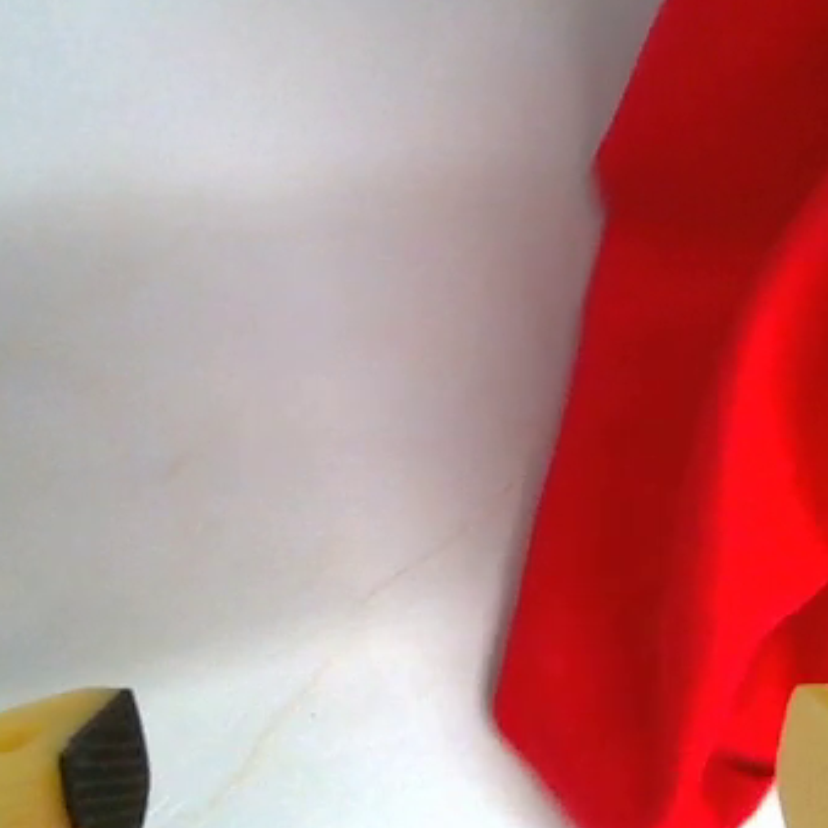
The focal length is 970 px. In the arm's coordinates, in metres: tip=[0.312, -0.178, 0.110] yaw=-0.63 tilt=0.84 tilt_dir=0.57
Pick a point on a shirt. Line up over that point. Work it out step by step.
Shirt: at (812, 356)
Going straight down, the gripper lands at: (275, 720)
Gap right in the image ≈ 0.075 m
Gap up in the image ≈ 0.057 m
Image right, in the arm's axes = (cos(yaw), sin(yaw)) = (cos(-0.63), sin(-0.63)) = (0.808, -0.589)
Image up, in the arm's axes = (-sin(yaw), cos(yaw)) = (0.589, 0.808)
Move = gap right · image right + gap up · image up = 0.075 · (0.808, -0.589) + 0.057 · (0.589, 0.808) = (0.094, 0.002) m
New position = tip + move = (0.312, -0.178) + (0.094, 0.002) = (0.406, -0.176) m
Length of the move = √(0.094² + 0.002²) = 0.094 m
Lined up before the move (within 0.02 m)? 0.094 ≥ 0.02, so no
